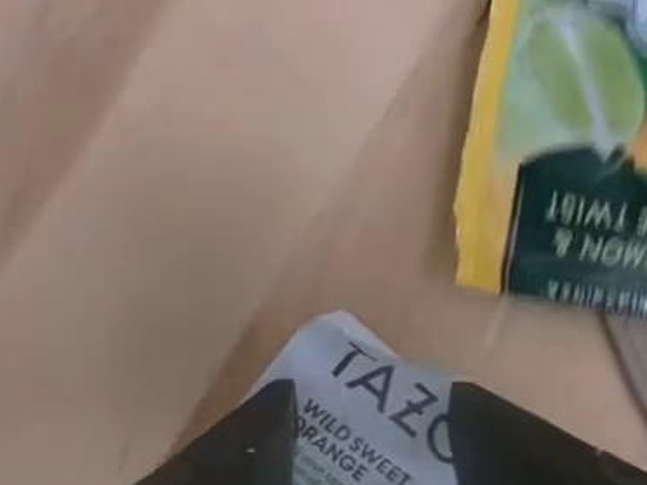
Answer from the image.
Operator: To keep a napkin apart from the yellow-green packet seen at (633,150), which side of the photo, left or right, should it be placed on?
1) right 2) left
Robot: 2
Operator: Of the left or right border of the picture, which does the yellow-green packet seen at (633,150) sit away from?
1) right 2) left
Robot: 2
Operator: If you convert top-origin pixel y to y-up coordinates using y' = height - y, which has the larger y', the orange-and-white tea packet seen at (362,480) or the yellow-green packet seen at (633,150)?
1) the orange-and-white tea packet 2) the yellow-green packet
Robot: 2
